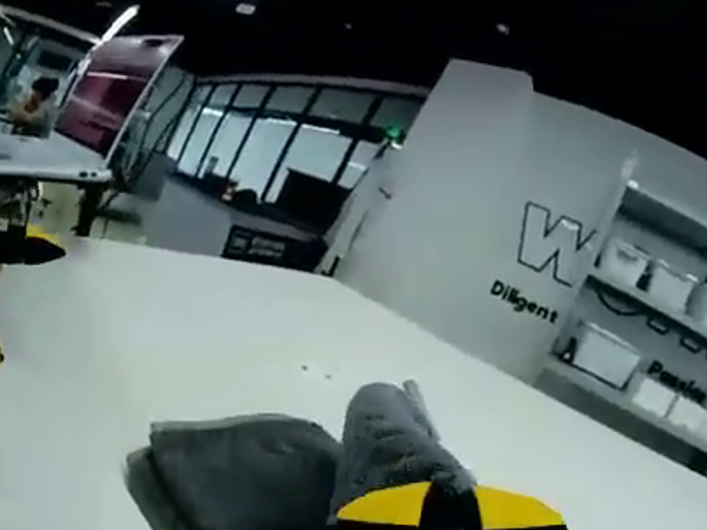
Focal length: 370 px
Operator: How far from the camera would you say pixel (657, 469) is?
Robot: The depth is 0.493 m.
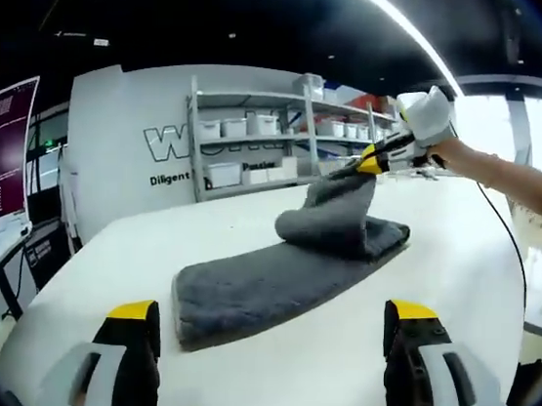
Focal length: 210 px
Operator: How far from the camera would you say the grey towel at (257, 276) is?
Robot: The depth is 0.258 m.
